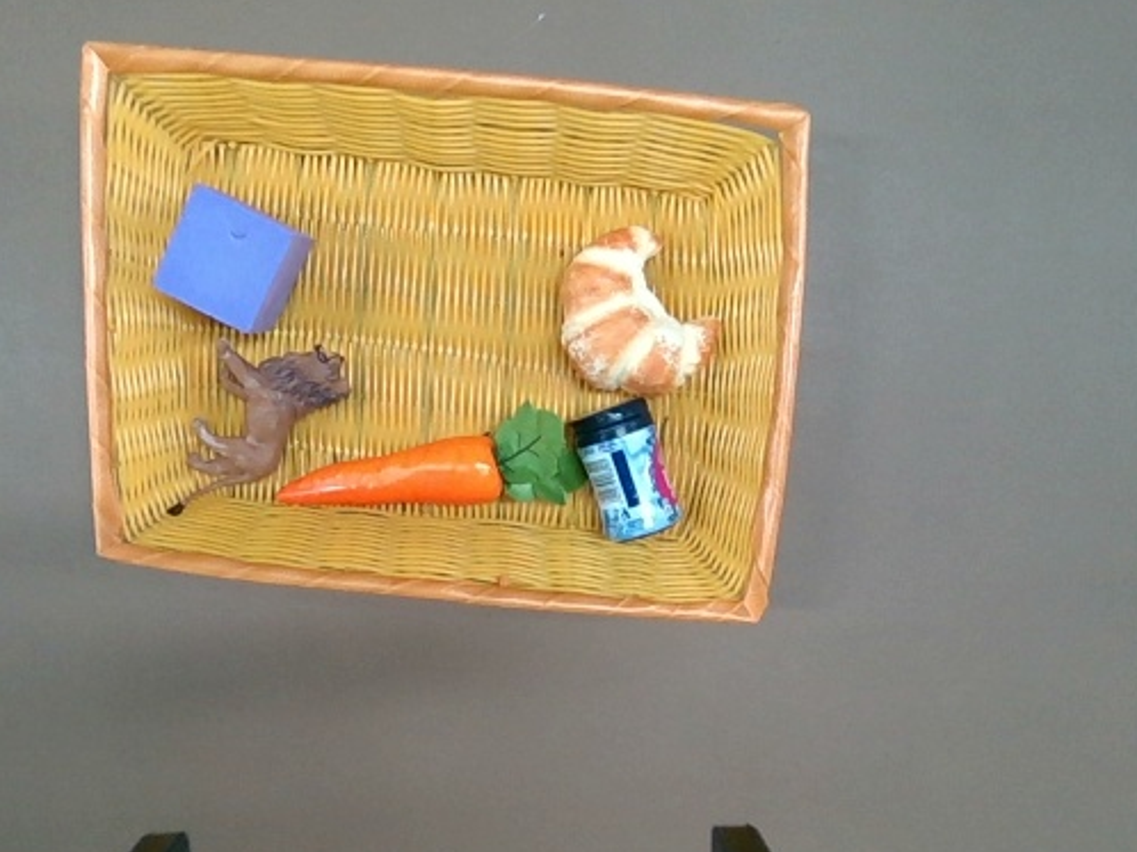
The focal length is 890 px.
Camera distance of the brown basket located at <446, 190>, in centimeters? 53.4 centimeters
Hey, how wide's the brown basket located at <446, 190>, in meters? 0.391 meters
